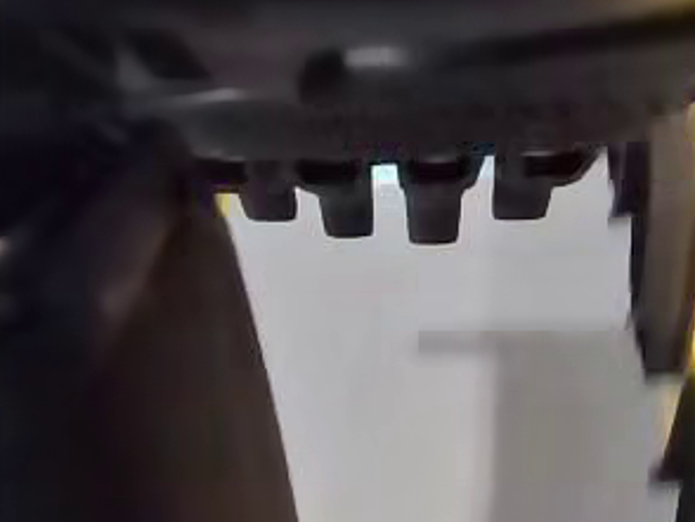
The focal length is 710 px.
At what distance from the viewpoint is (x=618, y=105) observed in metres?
0.071

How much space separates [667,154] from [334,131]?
0.084 metres

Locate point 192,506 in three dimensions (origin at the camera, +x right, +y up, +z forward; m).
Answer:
(-0.013, -0.020, 0.056)

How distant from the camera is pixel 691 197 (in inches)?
4.79

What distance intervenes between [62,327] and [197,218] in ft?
0.051

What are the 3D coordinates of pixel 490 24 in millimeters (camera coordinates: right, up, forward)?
(12, 20, 62)

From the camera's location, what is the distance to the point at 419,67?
0.062 metres

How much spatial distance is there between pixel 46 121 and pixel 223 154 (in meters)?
0.017

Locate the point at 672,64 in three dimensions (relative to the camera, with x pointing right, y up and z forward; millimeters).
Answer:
(30, 18, 68)

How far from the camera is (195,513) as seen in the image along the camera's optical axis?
0.056 metres

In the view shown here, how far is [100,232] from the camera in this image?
1.94 inches

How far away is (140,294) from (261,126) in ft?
0.063

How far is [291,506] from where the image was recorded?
7.2 cm

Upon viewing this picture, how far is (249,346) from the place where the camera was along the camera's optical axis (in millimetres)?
63

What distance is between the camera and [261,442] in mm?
64

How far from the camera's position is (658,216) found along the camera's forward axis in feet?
0.418
